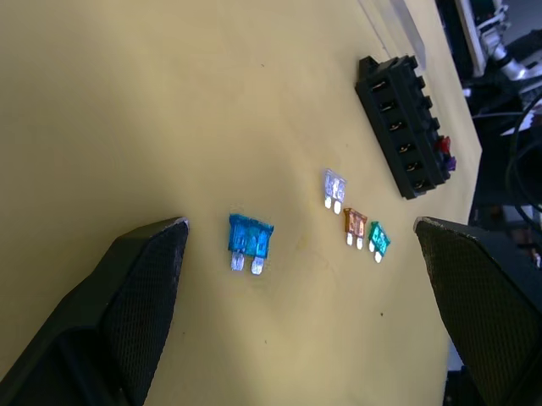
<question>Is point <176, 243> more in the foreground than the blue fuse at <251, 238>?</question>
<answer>Yes</answer>
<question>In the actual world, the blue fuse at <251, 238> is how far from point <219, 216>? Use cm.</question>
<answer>1.4 cm</answer>
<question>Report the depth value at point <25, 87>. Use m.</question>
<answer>0.077 m</answer>
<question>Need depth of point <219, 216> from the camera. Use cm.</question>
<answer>10.8 cm</answer>
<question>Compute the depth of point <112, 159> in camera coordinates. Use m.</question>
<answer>0.087 m</answer>
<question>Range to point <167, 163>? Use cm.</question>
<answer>9.8 cm</answer>
